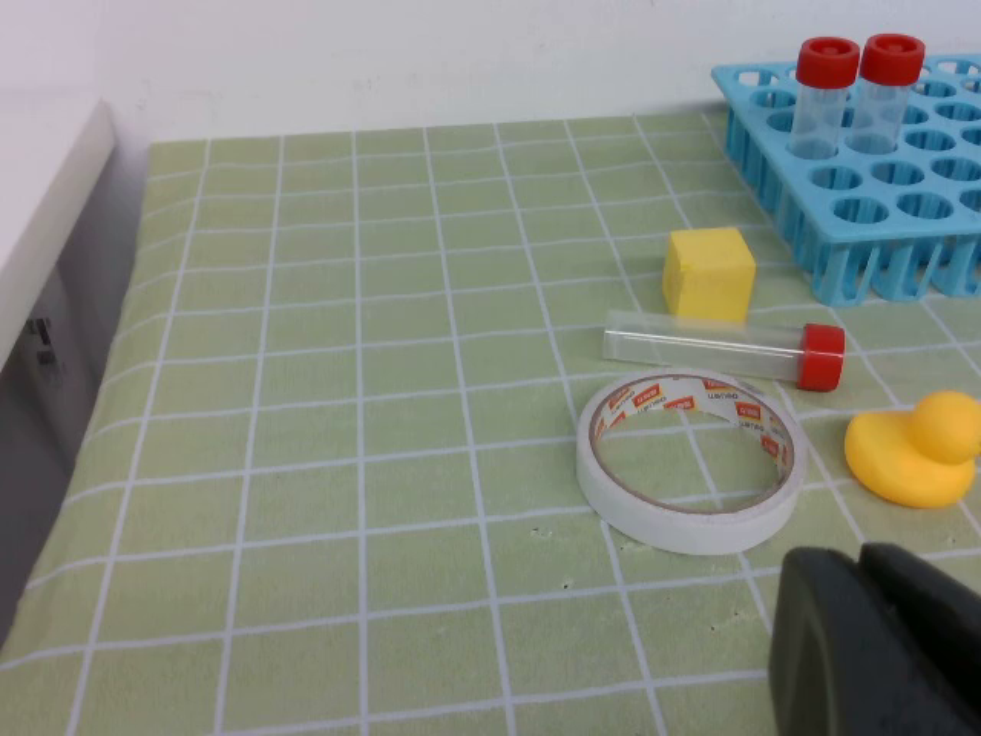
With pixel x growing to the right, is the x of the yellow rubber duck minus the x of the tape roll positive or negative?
positive
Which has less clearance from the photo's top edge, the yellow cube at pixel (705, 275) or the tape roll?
the yellow cube
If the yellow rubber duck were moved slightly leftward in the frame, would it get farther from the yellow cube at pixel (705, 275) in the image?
no
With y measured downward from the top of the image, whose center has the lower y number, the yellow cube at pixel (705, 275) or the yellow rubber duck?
the yellow cube
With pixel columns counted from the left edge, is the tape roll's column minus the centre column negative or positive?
positive
